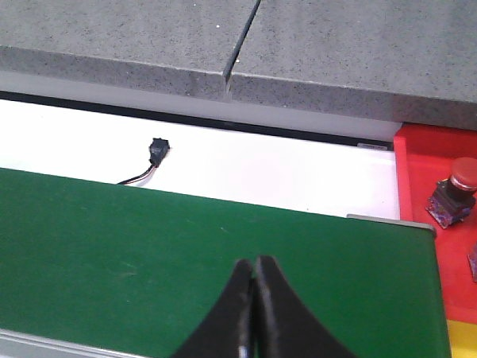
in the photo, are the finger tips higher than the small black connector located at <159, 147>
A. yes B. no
B. no

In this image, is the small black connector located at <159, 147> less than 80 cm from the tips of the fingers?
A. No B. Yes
B. Yes

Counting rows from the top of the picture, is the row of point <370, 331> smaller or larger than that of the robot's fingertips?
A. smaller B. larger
B. larger

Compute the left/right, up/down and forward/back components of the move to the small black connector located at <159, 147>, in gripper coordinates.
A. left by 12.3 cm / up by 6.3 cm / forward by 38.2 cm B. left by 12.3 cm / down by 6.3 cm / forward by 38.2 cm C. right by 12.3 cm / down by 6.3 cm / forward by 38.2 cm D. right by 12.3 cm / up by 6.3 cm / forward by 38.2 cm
B. left by 12.3 cm / down by 6.3 cm / forward by 38.2 cm

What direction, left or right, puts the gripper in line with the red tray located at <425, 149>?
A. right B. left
A. right

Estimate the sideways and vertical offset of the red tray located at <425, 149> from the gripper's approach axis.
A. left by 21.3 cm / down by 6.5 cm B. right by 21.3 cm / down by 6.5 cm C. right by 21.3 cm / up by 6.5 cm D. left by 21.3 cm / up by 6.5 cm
B. right by 21.3 cm / down by 6.5 cm

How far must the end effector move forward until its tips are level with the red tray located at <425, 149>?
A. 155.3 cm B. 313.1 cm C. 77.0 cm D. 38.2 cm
D. 38.2 cm

